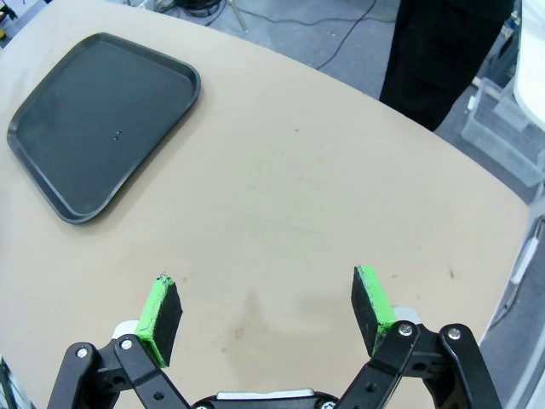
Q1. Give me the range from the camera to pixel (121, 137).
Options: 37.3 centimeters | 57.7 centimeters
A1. 37.3 centimeters

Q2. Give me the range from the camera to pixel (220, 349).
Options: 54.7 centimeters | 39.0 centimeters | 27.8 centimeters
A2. 27.8 centimeters

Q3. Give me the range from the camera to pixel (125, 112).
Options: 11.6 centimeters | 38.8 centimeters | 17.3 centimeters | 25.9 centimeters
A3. 38.8 centimeters

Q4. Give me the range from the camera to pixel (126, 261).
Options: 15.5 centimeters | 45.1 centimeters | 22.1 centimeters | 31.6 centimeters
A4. 31.6 centimeters

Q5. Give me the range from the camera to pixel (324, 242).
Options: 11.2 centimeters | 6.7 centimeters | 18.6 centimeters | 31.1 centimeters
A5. 31.1 centimeters

